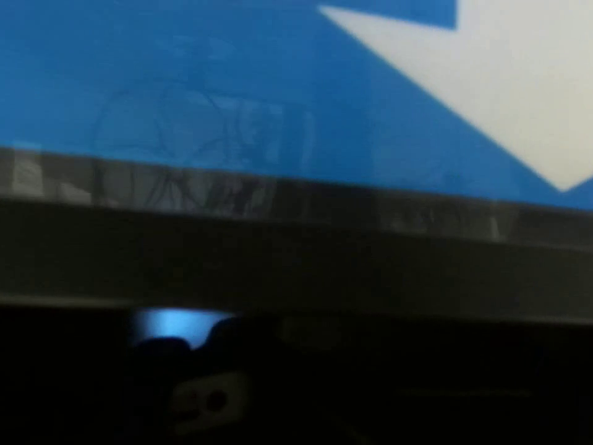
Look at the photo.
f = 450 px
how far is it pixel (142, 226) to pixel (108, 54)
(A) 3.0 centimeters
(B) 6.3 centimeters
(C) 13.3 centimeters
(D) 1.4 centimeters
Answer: A
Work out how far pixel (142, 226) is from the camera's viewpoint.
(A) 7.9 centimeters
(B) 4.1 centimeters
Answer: A
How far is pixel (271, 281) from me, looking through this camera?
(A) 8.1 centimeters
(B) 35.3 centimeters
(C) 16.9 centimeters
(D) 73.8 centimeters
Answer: A
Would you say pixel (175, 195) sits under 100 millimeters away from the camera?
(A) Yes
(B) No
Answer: A
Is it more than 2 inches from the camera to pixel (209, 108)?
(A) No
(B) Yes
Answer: B
